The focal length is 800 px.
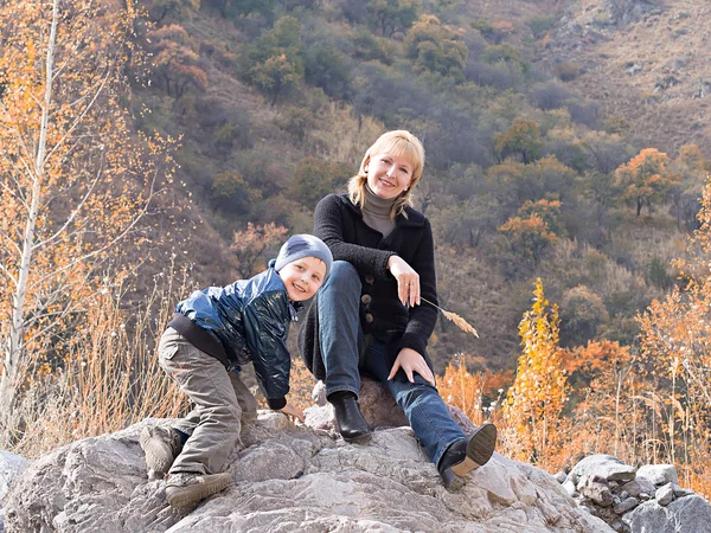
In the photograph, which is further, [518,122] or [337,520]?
[518,122]

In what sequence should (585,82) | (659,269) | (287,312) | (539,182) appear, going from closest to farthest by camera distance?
1. (287,312)
2. (659,269)
3. (539,182)
4. (585,82)

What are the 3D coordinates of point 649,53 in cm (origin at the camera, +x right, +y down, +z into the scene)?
(1531, -1106, 4181)

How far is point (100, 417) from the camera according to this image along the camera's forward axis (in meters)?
4.30

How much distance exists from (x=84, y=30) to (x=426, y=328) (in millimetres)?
5535

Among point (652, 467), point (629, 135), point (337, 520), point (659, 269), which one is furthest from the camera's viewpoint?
point (629, 135)

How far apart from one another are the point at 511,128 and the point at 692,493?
29.2m

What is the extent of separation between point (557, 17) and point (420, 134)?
22032mm

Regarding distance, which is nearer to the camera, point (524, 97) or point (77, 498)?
point (77, 498)

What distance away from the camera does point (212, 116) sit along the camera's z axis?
26953 mm

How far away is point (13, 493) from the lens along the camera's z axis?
2613 mm

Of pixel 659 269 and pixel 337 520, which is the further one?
pixel 659 269

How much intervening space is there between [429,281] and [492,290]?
21.6 meters

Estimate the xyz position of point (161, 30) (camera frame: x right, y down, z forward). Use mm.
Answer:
(-6538, -7977, 27141)

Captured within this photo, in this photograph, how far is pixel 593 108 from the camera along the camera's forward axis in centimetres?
3828

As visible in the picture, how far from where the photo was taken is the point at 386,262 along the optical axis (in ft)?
9.59

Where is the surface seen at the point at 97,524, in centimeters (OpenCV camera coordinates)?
(-76, 76, 238)

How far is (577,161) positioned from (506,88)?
300 inches

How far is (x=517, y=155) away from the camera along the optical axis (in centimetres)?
3216

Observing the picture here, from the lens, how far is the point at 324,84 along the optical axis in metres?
32.1

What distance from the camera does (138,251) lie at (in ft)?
58.5

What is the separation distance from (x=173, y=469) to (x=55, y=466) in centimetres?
48

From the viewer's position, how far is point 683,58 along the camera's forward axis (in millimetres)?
39469
